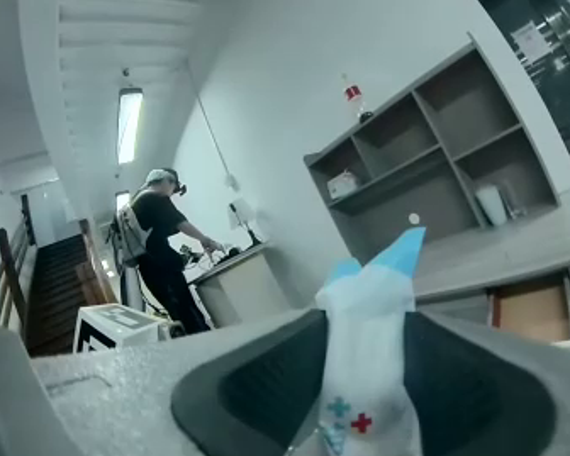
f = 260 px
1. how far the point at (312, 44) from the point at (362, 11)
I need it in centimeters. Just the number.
31.3
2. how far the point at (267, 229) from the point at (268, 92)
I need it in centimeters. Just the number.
93.9
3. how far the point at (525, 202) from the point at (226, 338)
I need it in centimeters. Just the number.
97.8
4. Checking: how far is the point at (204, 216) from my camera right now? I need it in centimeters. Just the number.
275.3
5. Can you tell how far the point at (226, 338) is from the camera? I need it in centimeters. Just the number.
8.1
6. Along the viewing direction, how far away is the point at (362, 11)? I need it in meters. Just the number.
0.808
